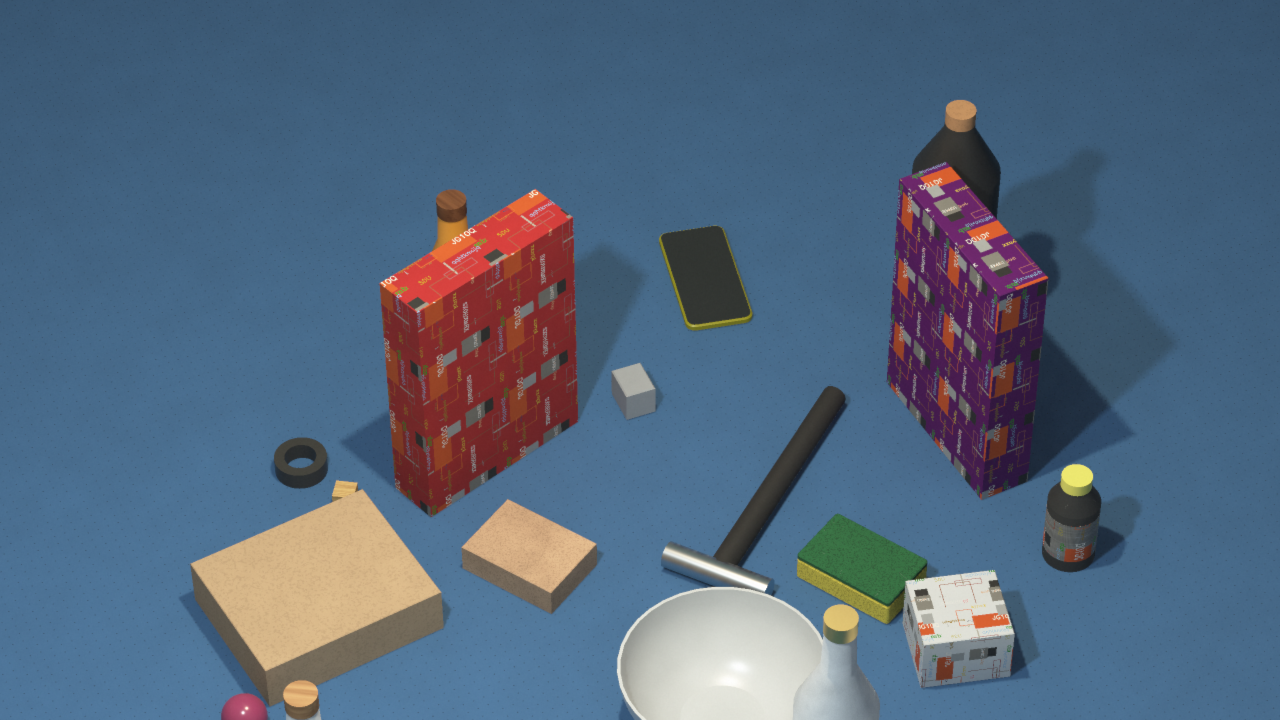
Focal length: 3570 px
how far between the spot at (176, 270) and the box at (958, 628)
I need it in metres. I get 0.97 m.
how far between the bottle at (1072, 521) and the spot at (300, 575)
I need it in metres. I get 0.74 m.
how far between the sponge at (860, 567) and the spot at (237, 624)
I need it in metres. I get 0.60 m.
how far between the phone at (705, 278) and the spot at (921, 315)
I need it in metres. I get 0.32 m.
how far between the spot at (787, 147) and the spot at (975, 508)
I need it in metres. I get 0.57 m.
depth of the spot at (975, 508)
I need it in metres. Close to 3.55 m.
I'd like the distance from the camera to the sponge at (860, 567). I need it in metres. About 3.45 m from the camera.
